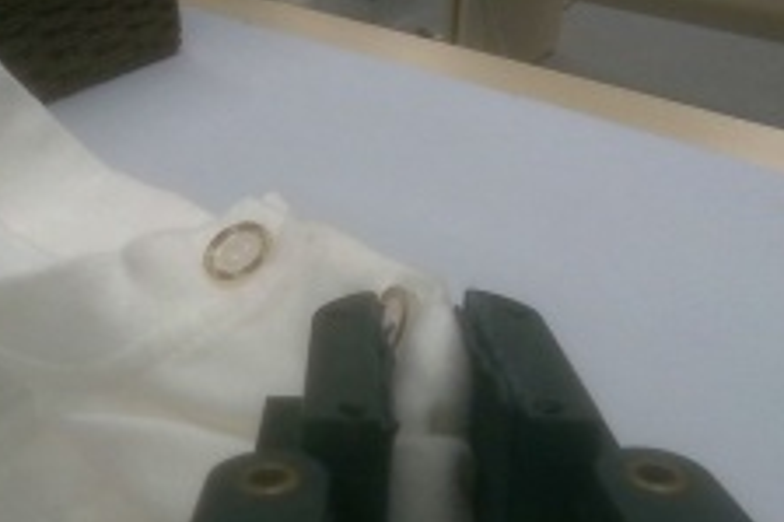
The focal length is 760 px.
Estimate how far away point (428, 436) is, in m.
0.09
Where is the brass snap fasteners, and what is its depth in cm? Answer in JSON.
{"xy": [236, 250], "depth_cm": 14.4}
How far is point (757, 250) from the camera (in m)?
0.31
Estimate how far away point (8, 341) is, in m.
0.16
